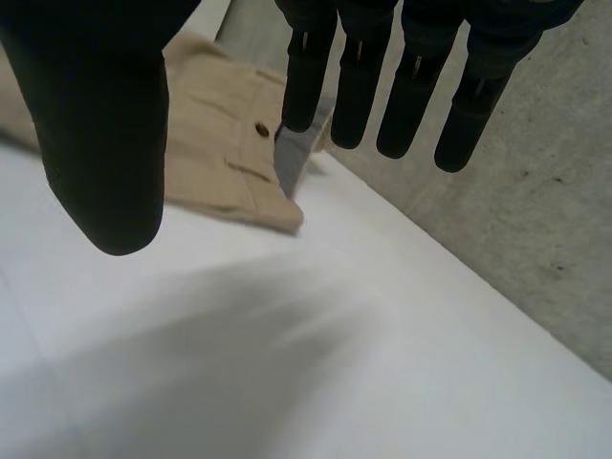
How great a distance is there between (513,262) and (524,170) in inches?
5.12

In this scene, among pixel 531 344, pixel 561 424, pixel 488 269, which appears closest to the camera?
pixel 561 424

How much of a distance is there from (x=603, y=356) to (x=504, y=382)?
267 mm

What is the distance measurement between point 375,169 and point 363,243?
9.11 inches

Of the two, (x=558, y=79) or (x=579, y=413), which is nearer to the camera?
(x=579, y=413)

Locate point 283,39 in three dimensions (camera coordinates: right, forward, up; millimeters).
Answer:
(-38, 745, 371)

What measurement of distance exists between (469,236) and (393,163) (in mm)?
168

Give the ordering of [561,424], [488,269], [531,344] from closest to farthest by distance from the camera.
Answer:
1. [561,424]
2. [531,344]
3. [488,269]

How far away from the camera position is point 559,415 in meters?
0.326

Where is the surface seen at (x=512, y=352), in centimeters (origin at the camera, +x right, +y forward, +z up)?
(21.7, 38.7, -13.1)

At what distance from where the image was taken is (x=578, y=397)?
1.246ft

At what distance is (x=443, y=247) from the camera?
23.10 inches

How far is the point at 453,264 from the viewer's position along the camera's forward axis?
0.533 meters

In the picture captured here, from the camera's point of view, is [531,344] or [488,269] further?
[488,269]

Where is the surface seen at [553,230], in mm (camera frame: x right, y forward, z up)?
(339, 505, -6)

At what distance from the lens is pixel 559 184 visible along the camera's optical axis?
497 millimetres

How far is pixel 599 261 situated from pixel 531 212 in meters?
0.099

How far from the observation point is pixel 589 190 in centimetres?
47.9

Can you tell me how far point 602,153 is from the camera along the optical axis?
0.469 m

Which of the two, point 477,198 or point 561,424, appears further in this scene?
point 477,198

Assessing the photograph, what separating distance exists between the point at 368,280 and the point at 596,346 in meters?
0.354

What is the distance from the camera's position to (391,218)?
57.2 cm

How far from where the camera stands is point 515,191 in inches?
20.75
